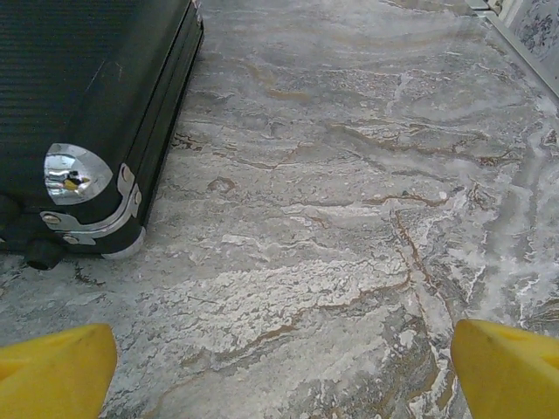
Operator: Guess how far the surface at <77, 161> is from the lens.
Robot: Somewhere near 11.6 cm.
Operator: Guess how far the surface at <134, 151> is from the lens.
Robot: Somewhere near 14.6 cm.
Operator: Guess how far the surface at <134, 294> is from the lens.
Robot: Somewhere near 15.4 cm.
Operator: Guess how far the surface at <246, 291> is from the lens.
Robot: Somewhere near 15.5 cm.
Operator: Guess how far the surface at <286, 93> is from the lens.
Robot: Somewhere near 24.3 cm.
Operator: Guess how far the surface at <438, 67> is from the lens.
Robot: Somewhere near 26.6 cm.
